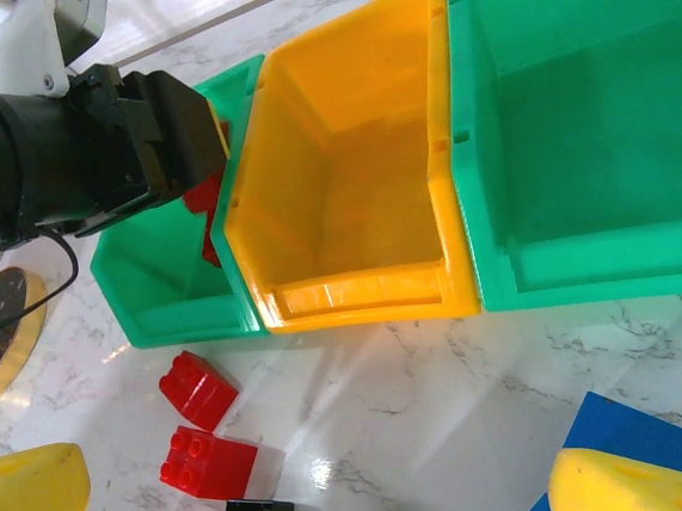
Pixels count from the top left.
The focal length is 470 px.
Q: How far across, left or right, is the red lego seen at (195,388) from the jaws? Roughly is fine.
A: 8 cm to the left, more or less.
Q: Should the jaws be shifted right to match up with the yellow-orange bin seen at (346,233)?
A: Yep
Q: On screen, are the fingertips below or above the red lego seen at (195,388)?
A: In the picture, the fingertips are below the red lego seen at (195,388).
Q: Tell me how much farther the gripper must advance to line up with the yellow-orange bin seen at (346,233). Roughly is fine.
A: The yellow-orange bin seen at (346,233): 22 cm.
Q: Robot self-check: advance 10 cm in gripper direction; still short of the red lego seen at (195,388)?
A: Yep
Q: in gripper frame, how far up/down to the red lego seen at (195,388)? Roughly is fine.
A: For the arm to point straight at the red lego seen at (195,388), its up/down shift in the gripper's frame is 11 cm down.
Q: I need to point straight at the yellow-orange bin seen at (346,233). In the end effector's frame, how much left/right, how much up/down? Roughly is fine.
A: The gripper should go 2 cm to the right and 2 cm down.
